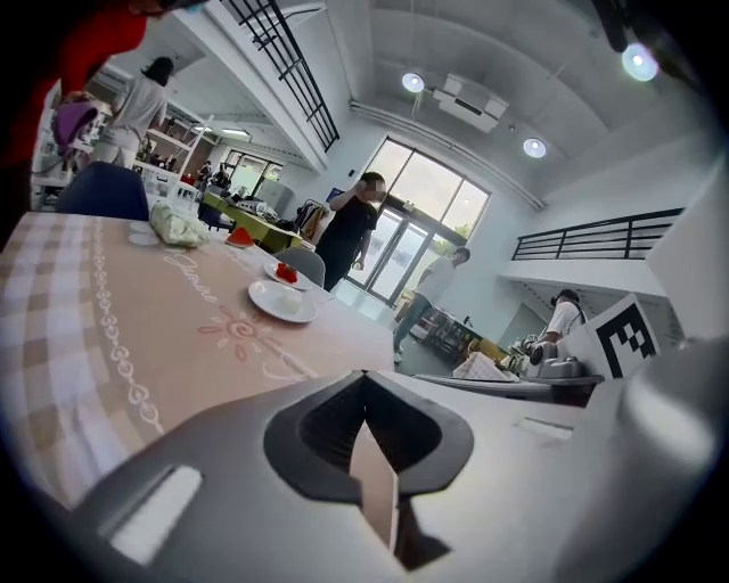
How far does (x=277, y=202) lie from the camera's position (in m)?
3.93

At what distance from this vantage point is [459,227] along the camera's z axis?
3982 millimetres

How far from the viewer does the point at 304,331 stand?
0.29 m

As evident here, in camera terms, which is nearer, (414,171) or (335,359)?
(335,359)

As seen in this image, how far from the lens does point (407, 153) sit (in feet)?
12.89

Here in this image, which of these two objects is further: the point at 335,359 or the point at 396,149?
the point at 396,149

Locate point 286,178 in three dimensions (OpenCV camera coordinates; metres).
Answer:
(-2.229, -3.135, 4.167)

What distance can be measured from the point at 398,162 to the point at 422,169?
2.201ft

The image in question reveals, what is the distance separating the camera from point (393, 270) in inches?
172.91

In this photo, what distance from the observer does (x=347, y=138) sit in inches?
153.32

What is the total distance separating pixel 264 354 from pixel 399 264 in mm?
4332

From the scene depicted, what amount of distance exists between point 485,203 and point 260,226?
507.1cm

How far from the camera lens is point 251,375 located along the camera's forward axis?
157mm

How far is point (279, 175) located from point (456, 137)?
4881 mm

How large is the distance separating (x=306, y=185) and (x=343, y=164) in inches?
44.60

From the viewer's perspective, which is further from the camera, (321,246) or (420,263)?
(420,263)

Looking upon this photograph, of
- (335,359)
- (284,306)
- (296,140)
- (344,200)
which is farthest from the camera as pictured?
(296,140)

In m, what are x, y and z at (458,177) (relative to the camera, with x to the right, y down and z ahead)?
(2.493, -2.981, 3.812)

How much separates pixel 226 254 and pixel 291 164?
5.39 meters

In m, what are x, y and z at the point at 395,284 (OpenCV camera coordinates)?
(0.797, -0.111, 4.423)

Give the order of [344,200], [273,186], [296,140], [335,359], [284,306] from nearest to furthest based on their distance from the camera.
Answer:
[335,359] < [284,306] < [344,200] < [296,140] < [273,186]

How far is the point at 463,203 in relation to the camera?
3.88 meters

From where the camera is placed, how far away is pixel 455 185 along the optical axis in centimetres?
386.4
